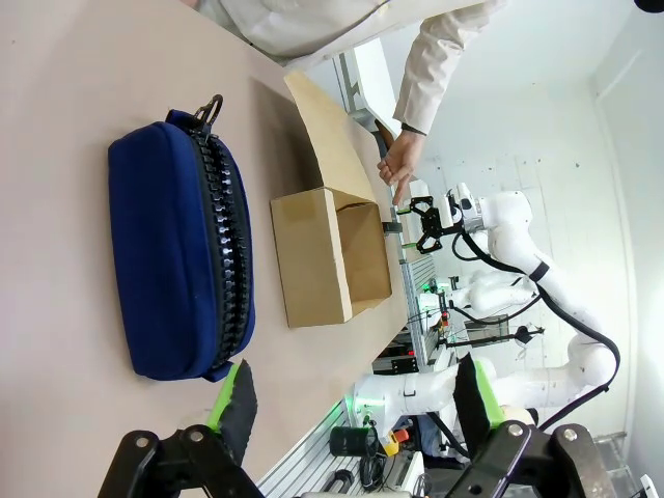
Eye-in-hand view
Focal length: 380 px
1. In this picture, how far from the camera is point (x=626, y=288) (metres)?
Close to 2.788 m.
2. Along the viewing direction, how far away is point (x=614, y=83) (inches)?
Depth: 87.9 in.
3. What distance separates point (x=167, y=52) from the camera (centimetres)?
It's roughly 35.7 cm from the lens.
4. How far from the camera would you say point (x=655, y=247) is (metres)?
About 2.253 m.
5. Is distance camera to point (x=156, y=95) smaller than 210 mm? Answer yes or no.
No
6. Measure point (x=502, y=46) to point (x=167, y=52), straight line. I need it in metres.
roughly 2.719 m
